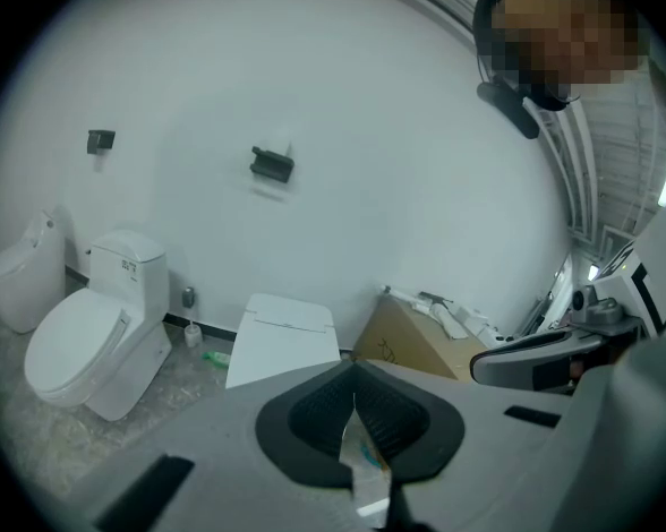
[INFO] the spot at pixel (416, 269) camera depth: 39.1 in
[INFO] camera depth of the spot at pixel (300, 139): 25.8 in
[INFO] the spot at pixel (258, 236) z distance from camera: 30.9 in
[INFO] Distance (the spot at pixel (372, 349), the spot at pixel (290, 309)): 21.9 in
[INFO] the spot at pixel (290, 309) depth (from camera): 30.2 in
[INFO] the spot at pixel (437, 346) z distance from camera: 22.8 in
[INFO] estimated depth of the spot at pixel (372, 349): 37.1 in
